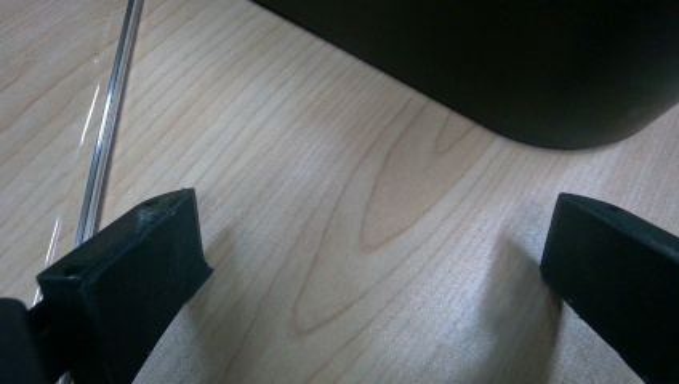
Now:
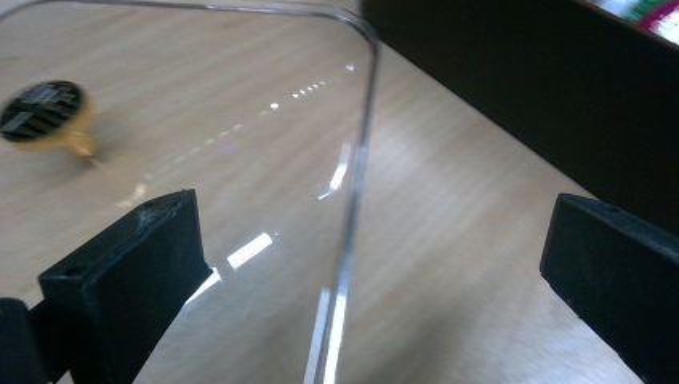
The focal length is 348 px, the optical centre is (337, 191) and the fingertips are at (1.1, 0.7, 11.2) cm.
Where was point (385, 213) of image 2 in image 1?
[151, 160]
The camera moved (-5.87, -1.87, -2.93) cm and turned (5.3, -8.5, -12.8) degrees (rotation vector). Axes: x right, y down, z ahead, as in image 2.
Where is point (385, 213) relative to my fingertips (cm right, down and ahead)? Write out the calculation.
Same point in image 1: (151, 160)
Lens distortion: small
Without the rotation = (151, 160) rotated by (-5.3, 8.5, 12.8) degrees = (221, 161)
Disparity in x = 221 - 385 = -164 px
Pixels from centre = 221 - 337 = -116 px
Depth = (focal length * move right - pixels from centre * move ahead) / disparity = (348 * (-5.87) - (-116) * (-2.93)) / (-164) = (-2042.76 - 339.88) / (-164) = -2382.64 / (-164) = 14.5 cm
Right of the camera = (x - centre x) * depth / focal length = (385 - 337) * 14.5 / 348 = 2.0 cm
Down from the camera = (y - centre y) * depth / focal length = (213 - 191) * 14.5 / 348 = 0.9 cm
From the fingertips = (right, down, depth) - fingertips = (2.0, 0.9, 14.5) - (1.1, 0.7, 11.2) = (0.9, 0.2, 3.3) cm
Between the fingers? no
